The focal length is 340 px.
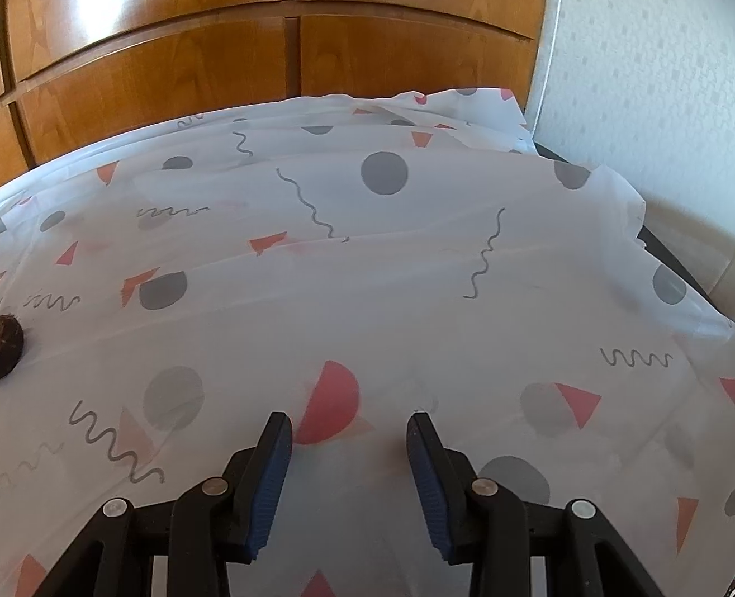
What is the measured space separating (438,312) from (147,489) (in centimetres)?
15.2

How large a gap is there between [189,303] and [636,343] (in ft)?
0.859

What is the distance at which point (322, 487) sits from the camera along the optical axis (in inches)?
4.12

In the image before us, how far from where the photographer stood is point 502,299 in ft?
0.587

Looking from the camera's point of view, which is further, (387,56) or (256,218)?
(387,56)

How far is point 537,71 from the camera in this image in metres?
0.431

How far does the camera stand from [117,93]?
28.2 cm

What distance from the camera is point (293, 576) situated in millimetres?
80

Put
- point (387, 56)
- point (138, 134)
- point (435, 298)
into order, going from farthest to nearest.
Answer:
point (387, 56)
point (138, 134)
point (435, 298)

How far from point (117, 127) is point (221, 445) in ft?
1.411

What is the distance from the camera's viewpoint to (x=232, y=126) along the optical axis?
0.337 m

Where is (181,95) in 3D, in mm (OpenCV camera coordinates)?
(-222, -258, 325)

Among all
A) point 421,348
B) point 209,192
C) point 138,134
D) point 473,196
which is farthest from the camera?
point 138,134

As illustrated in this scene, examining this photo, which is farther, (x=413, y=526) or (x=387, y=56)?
(x=387, y=56)

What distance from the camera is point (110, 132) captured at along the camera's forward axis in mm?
311

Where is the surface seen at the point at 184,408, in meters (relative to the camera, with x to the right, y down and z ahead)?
(-0.075, 0.044, 0.121)

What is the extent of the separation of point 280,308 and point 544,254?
17.2cm

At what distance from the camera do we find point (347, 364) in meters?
0.143

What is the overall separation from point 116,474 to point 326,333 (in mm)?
112

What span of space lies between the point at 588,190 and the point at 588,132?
310 mm

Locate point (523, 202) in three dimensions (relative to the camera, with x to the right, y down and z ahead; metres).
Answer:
(0.106, -0.067, 0.211)

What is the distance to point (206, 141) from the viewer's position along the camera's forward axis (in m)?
0.265

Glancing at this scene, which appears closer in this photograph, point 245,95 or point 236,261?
point 236,261
